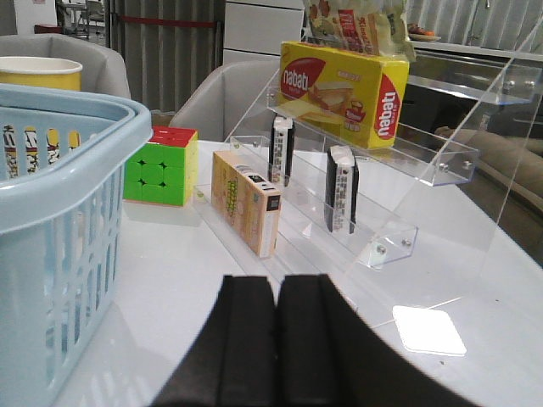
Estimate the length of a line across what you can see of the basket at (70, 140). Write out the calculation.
Physical size ≈ 22.1 cm
Opposite edges: (75, 91), (75, 363)
Size in the image = 363 - 91 = 272 px
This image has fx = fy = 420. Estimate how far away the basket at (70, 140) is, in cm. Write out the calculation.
Distance from the camera = focal length × physical size / size in the image = 420 × 22.1 / 272 = 34.1 cm
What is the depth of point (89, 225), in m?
0.28
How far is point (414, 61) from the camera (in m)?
0.46
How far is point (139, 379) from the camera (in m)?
0.32
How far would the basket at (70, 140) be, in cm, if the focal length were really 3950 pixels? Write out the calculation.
Distance from the camera = focal length × physical size / size in the image = 3950 × 22.1 / 272 = 320.9 cm
